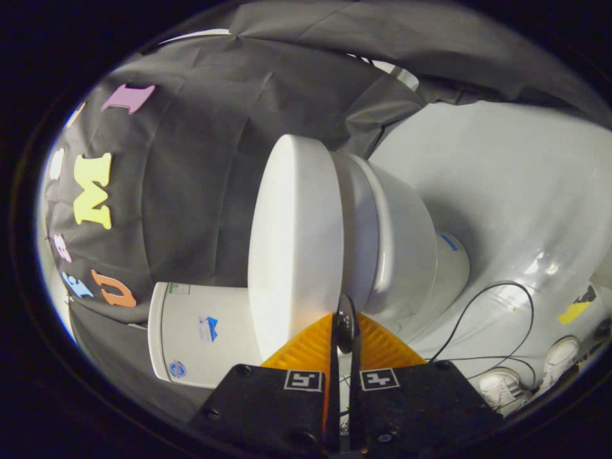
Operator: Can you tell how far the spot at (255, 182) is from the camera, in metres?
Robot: 0.922m
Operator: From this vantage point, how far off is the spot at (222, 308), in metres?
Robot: 0.474m
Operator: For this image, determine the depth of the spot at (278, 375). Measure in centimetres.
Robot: 6.7cm
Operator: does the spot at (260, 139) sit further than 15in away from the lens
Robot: yes
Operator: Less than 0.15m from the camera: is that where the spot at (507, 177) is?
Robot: no
